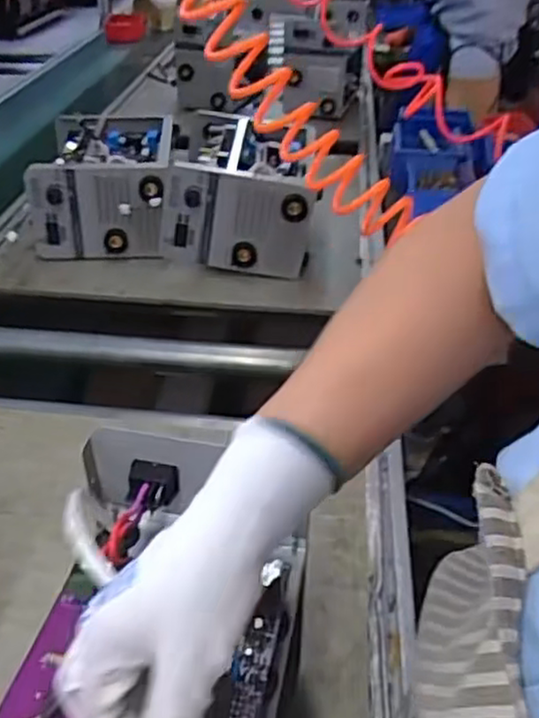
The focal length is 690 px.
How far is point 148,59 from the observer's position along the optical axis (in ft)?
7.155

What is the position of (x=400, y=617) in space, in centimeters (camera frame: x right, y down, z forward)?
(11.2, 22.4, 60.8)

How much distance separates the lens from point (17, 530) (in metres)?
0.657

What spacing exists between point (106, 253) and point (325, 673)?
748 millimetres

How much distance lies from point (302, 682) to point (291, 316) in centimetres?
58.1

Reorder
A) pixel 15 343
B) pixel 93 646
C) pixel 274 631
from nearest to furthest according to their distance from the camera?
pixel 93 646 < pixel 274 631 < pixel 15 343

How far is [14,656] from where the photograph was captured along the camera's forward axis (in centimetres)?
55.0

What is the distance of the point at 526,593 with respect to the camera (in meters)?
0.225

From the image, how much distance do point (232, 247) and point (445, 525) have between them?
56.4 centimetres

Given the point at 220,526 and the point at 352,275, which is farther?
the point at 352,275

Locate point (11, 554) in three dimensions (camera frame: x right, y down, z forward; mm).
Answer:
(-244, 182, 635)

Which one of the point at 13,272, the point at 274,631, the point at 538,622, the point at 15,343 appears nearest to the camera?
the point at 538,622

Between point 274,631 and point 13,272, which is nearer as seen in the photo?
point 274,631

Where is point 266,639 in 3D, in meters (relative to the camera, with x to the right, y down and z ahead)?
(-0.003, 0.159, 0.394)

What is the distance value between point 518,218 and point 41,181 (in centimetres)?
86.8

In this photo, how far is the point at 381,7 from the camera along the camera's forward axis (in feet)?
8.381

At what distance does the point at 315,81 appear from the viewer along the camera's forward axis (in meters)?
1.691

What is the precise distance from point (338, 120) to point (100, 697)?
64.49 inches

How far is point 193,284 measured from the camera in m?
1.018

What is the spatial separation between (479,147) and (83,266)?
731 millimetres

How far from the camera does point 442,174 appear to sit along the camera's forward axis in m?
1.244

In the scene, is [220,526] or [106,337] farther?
[106,337]

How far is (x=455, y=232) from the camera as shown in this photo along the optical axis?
34.7 centimetres
